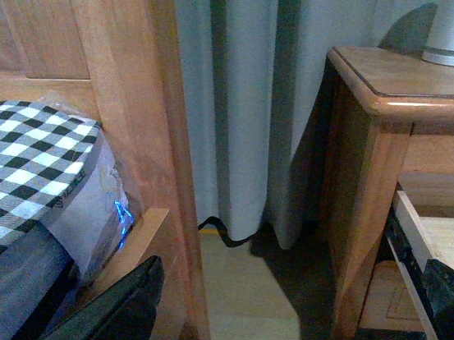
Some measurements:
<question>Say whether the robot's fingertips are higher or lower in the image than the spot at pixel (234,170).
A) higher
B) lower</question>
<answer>B) lower</answer>
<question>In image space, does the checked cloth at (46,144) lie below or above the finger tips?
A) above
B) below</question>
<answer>A) above</answer>
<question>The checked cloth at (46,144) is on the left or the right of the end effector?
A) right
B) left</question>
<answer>B) left</answer>
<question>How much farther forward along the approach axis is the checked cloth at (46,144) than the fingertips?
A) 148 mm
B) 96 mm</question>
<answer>A) 148 mm</answer>
